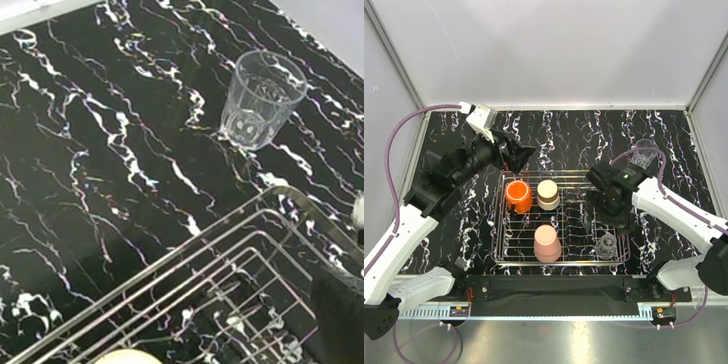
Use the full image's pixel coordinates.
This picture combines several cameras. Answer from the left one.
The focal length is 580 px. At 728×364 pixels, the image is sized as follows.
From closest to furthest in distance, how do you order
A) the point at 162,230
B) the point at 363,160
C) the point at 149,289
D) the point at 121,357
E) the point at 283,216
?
the point at 121,357, the point at 149,289, the point at 162,230, the point at 283,216, the point at 363,160

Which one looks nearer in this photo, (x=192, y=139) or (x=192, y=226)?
(x=192, y=226)

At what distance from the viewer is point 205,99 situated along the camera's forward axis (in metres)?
0.730

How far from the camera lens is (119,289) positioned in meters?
0.452

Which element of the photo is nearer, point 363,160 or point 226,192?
point 226,192

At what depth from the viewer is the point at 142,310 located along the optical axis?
1.752ft

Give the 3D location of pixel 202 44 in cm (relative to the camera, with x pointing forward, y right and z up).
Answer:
(79.3, 2.7, 18.6)

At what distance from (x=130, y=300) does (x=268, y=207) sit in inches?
7.98

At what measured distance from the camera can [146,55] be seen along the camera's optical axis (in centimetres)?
75.1

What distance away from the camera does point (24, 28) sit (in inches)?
28.56

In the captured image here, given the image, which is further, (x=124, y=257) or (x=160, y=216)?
(x=160, y=216)

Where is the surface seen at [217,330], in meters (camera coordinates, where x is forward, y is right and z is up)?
(0.542, 0.033, -0.142)

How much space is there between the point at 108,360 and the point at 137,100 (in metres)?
0.384

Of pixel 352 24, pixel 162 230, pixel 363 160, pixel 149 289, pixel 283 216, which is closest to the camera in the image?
pixel 149 289

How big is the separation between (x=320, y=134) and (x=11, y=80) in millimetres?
387

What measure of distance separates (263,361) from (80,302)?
7.07 inches

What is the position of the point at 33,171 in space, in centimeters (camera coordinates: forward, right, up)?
(59.8, -15.7, 1.1)

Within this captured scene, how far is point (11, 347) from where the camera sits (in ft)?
1.588

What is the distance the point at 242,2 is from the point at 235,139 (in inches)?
11.24

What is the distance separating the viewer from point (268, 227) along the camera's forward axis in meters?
0.634

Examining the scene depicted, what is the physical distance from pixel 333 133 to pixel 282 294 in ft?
0.847

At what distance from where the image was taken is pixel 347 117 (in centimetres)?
77.5

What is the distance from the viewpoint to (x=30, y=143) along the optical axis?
620 millimetres
